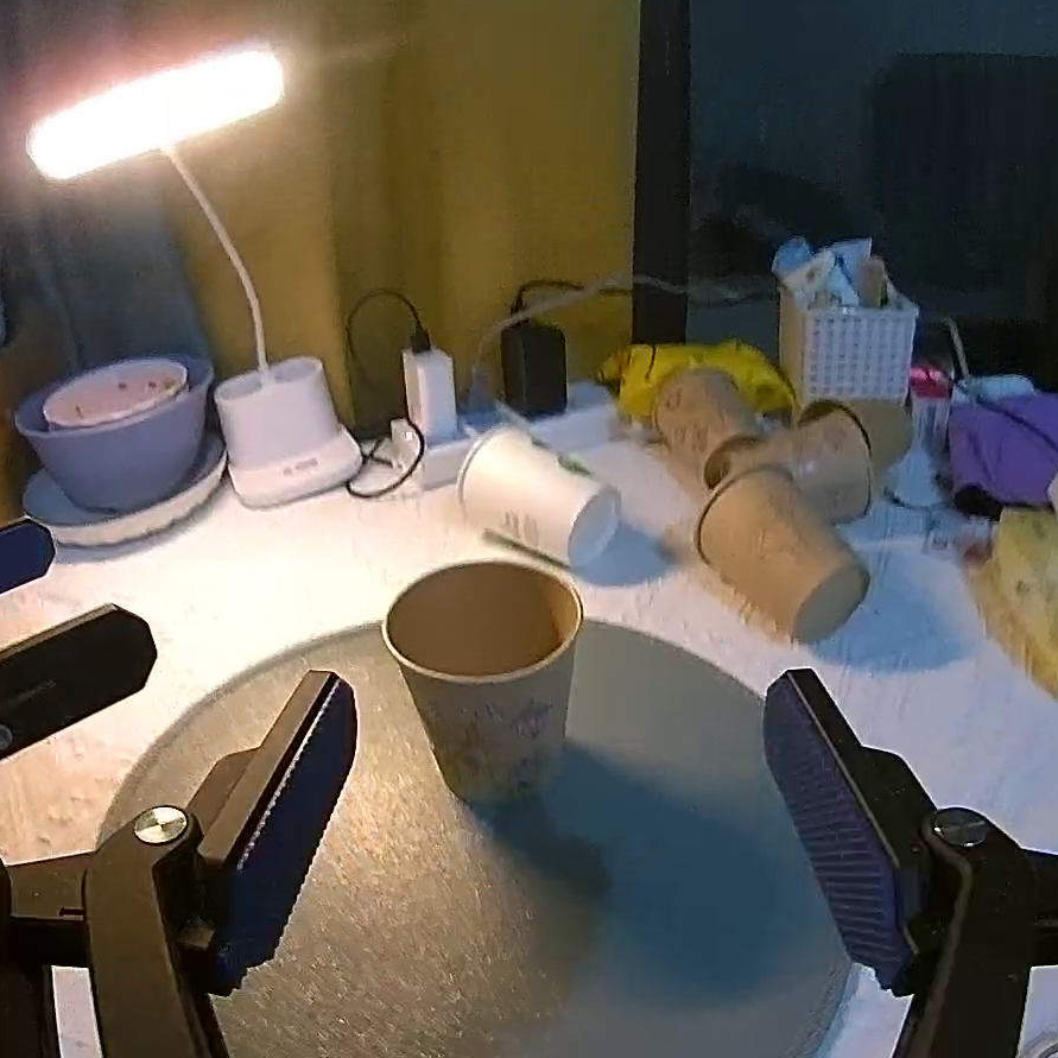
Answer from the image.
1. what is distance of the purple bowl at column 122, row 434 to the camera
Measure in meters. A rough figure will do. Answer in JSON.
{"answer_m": 0.43}
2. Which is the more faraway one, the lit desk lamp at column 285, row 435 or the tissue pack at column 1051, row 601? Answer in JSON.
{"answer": "lit desk lamp"}
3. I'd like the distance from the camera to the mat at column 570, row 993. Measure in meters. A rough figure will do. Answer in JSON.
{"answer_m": 0.21}
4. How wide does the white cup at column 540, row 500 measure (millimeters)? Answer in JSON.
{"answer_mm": 57}
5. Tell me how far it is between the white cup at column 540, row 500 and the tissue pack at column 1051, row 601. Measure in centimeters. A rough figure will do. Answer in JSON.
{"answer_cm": 29}
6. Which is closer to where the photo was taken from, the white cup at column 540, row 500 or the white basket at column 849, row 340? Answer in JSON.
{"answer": "white cup"}
